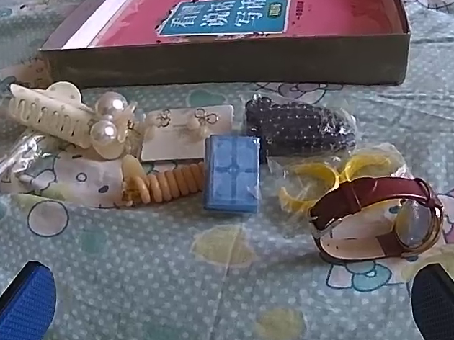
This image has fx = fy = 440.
**With pixel x increasing to the right, is the brown-strap watch's x-coordinate minus the image centre's x negative or positive?
1: negative 2: positive**
2

**Is a rightward sweep from the image centre the one that risks meeting the brown-strap watch?
1: yes 2: no**
1

